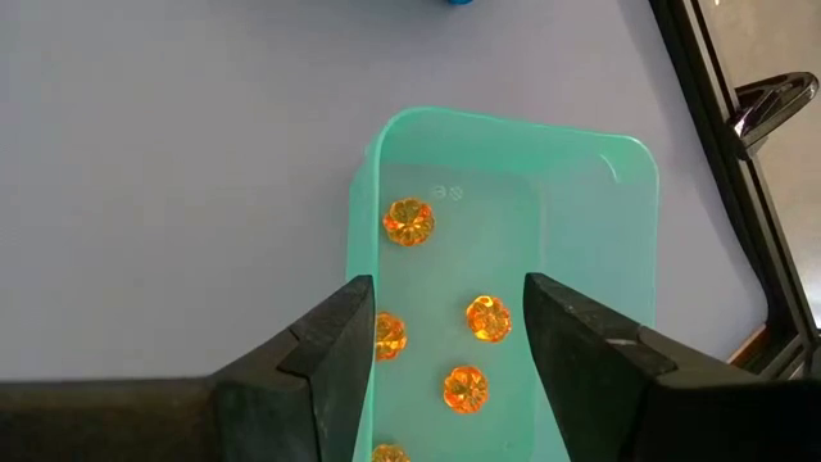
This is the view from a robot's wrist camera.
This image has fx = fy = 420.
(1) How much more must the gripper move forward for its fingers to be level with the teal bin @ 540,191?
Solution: about 12.5 centimetres
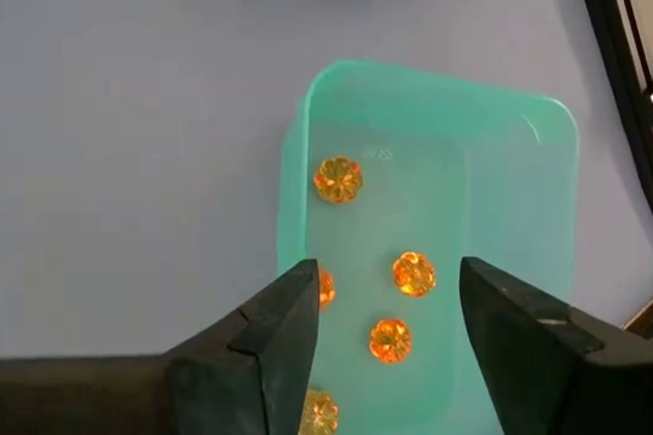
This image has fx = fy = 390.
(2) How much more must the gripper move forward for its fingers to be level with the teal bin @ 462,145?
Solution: about 12.6 centimetres
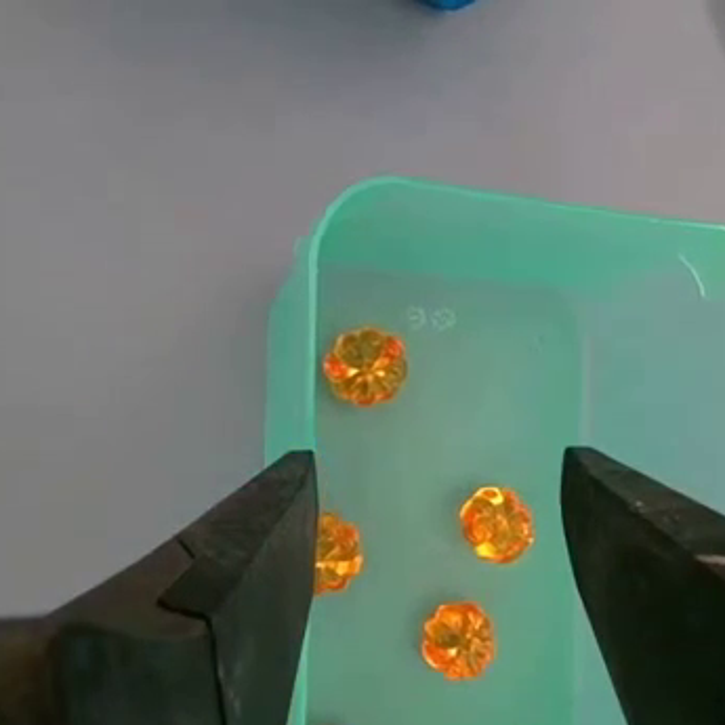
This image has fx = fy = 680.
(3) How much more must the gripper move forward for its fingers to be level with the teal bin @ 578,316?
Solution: about 12.5 centimetres
